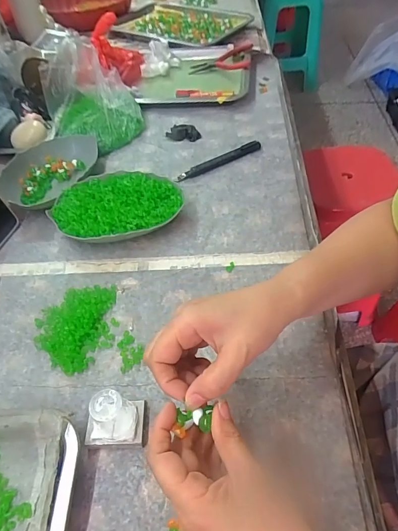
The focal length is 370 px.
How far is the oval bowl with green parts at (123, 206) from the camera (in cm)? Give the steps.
Opposite edges: (52, 221), (181, 190)
Real span ≈ 17.4 cm
Span in the image = sqrt((181 - 52)^2 + (221 - 190)^2) = 133 px
Distance = focal length * real span / span in the image = 370 * 17.4 / 133 = 48.4 cm
